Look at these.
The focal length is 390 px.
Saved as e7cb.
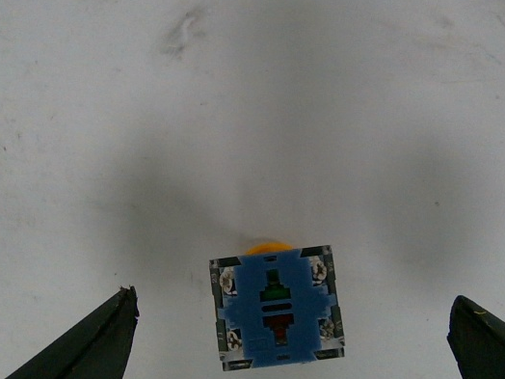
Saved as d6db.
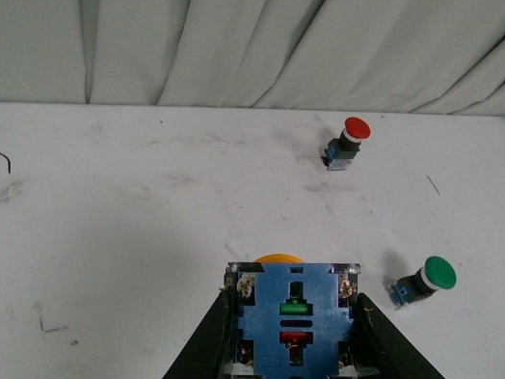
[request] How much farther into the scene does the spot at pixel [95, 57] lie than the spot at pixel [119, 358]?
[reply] 9.7 centimetres.
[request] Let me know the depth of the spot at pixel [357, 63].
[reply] 54.0 centimetres.
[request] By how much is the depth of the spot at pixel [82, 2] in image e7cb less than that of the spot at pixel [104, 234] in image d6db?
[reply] 17.7 centimetres.
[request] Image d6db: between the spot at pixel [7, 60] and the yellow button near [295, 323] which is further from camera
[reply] The spot at pixel [7, 60].
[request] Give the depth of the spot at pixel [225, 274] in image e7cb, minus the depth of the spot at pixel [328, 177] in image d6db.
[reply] -44.4 centimetres.
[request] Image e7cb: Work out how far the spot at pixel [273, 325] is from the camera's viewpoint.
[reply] 10.0 centimetres.
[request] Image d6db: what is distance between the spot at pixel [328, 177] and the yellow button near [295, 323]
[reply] 46.8 centimetres.
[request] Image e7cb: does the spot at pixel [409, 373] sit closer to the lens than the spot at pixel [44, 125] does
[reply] Yes.
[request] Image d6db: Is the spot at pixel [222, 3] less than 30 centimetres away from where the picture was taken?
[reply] No.
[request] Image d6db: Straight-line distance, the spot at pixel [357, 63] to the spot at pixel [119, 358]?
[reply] 46.6 centimetres.
